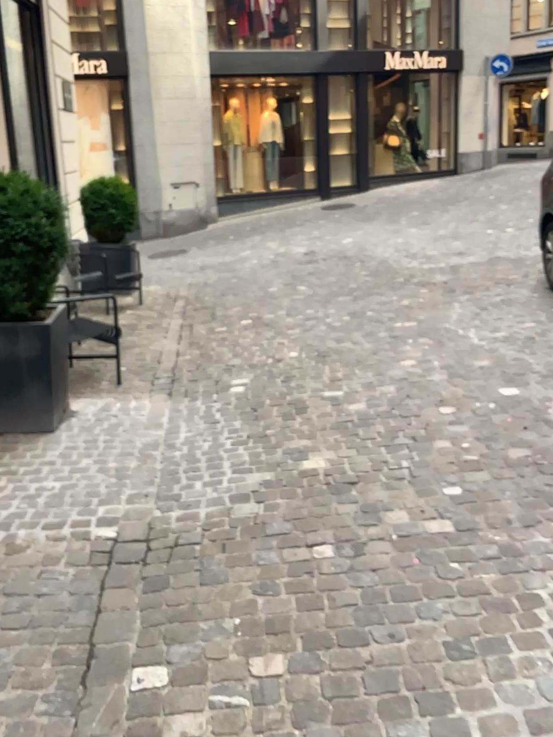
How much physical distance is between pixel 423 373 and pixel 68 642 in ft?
9.65

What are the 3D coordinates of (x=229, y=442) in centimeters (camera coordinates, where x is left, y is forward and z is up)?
(23, 412, -37)

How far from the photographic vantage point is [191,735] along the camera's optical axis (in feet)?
6.90

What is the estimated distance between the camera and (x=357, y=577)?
8.95ft

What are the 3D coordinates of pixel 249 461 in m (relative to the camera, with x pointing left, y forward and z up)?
(0.13, 3.85, -0.43)

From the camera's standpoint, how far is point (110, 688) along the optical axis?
7.49 ft

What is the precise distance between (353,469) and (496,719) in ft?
5.34

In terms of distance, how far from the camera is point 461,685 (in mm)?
2191

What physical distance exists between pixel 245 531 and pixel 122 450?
1192 millimetres

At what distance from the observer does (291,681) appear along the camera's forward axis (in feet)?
7.41

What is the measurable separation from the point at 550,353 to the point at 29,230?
3.07 metres

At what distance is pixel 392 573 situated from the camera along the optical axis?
274 centimetres

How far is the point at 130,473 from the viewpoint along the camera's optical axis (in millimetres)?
3808

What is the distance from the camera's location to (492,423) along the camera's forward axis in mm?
4008

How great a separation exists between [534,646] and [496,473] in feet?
3.88

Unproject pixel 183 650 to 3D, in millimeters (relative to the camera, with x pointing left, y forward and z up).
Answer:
(267, 2428, -809)

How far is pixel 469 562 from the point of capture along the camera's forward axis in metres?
2.77
